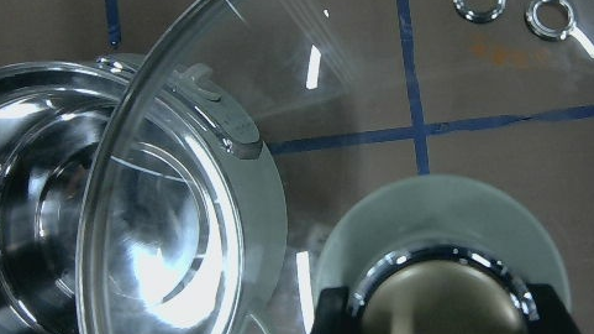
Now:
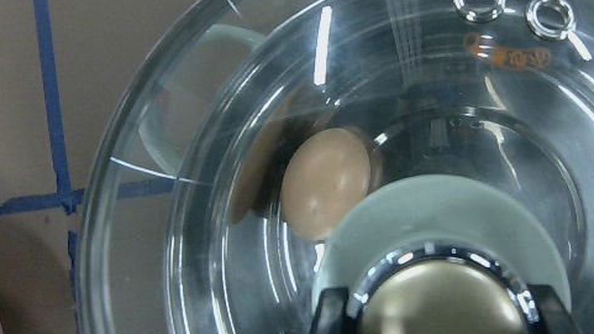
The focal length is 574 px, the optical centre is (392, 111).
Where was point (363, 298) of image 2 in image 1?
moved
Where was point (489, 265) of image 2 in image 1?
moved
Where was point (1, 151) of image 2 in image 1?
out of view
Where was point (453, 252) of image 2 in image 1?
moved
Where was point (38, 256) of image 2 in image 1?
out of view
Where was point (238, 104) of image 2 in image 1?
out of view
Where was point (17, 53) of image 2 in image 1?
out of view
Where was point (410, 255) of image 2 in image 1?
moved
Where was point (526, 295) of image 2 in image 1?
moved
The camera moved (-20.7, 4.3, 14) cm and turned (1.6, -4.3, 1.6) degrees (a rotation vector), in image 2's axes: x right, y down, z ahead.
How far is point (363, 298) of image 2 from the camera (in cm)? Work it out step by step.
Match in image 1: it moved, so can't triangulate
Depth by eye ≈ 14.2 cm
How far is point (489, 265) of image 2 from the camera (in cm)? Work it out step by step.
Match in image 1: it moved, so can't triangulate
Depth by eye ≈ 13.9 cm
